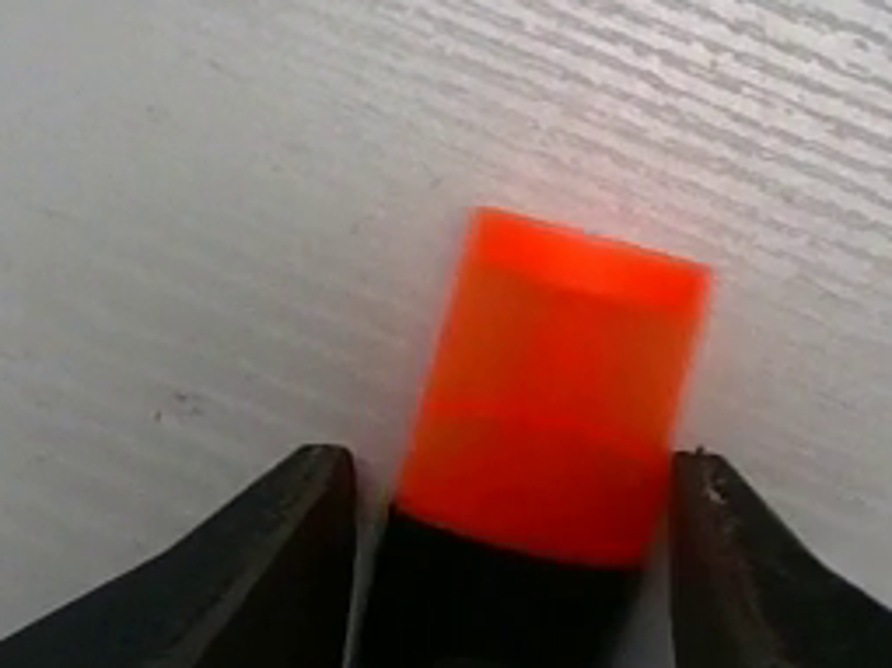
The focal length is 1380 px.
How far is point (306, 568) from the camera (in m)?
0.130
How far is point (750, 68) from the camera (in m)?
0.148
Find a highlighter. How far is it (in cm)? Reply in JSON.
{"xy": [533, 484], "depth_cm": 13.9}
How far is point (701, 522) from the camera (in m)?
0.126
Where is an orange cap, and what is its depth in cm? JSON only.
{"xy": [564, 351], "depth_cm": 13.8}
